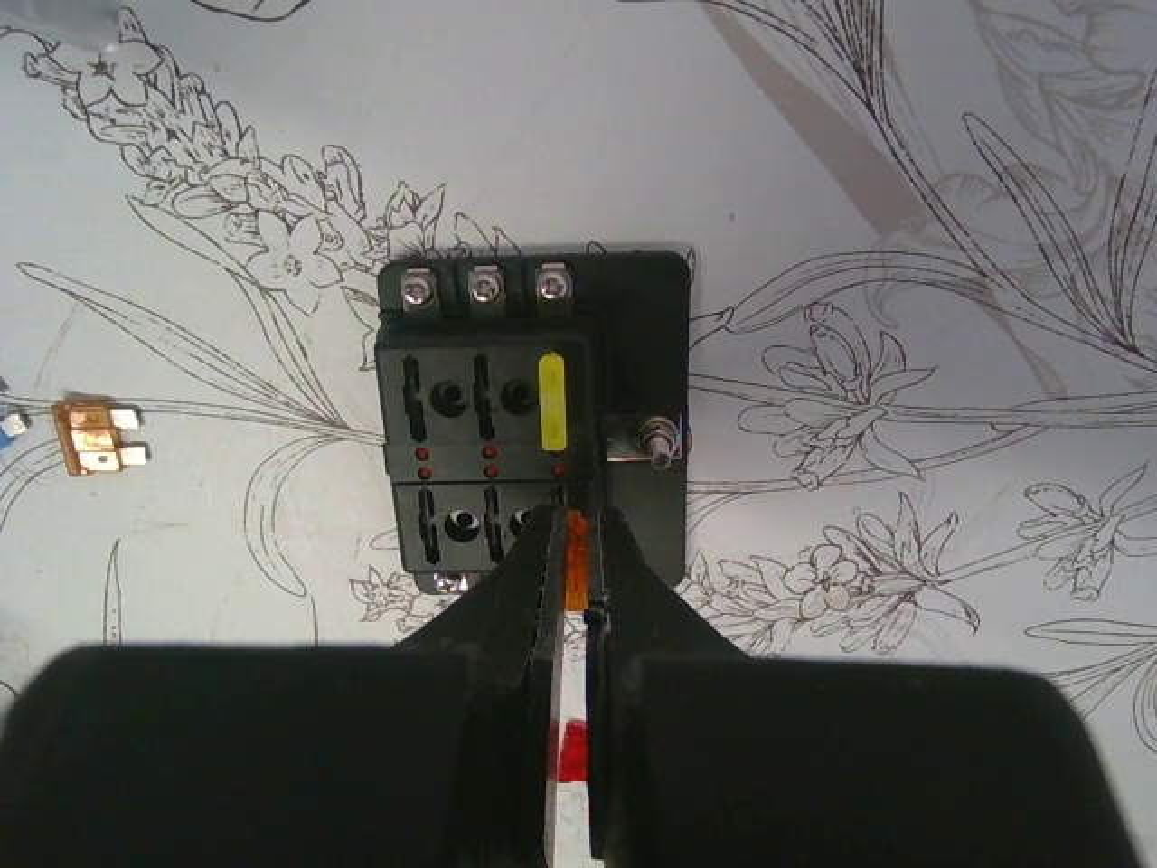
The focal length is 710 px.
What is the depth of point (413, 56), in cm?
14.9
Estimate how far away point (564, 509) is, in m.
0.14
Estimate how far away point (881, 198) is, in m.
0.16
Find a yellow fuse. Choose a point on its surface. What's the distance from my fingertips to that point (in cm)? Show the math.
Where the fingertips would meet: at (557, 524), depth ~ 14.9 cm
Yellow fuse: at (552, 369), depth ~ 14.2 cm
Forward = object depth - fingertip depth = 14.2 - 14.9 = -0.7 cm
Right of the fingertips ~ -0.1 cm
Down from the fingertips ~ -3.2 cm
Distance = sqrt(forward**2 + right**2 + down**2) = sqrt((-0.7)**2 + (-0.1)**2 + (-3.2)**2) = 3.3 cm
